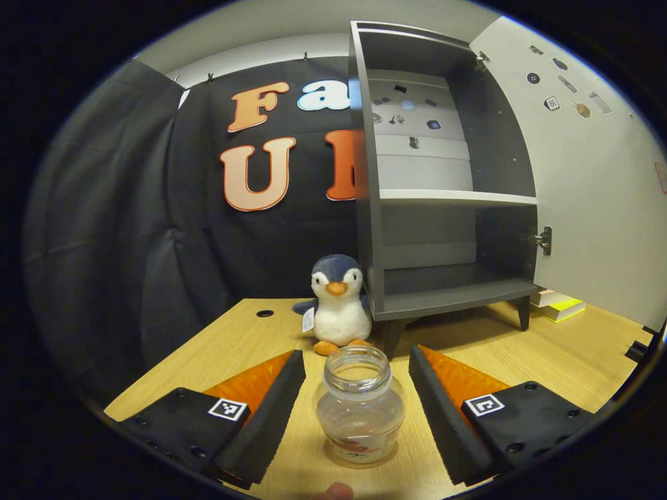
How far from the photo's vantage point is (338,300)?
44.2 centimetres

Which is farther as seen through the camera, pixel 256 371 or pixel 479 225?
pixel 479 225

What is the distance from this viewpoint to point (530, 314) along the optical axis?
0.41 metres

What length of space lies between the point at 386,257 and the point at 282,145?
633 mm

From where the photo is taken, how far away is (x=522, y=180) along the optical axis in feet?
1.11

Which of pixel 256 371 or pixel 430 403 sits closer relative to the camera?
pixel 430 403

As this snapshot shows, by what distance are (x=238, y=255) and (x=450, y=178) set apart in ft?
2.73

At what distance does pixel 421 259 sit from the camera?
59.5 cm

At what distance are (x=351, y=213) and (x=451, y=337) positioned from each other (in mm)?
565

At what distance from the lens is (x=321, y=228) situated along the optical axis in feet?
2.65

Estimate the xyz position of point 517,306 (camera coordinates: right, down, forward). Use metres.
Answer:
(0.416, 0.148, 0.360)

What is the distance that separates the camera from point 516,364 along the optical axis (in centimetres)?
25.2

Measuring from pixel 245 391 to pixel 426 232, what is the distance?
1.962 ft

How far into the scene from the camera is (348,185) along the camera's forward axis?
76.8 cm

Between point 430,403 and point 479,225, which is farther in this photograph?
point 479,225

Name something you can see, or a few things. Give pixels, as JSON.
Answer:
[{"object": "upright bottle", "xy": [360, 410]}, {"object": "table", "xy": [533, 354]}]

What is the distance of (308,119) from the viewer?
2.527ft

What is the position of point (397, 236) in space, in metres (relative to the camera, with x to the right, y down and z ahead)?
(0.173, -0.042, 0.586)
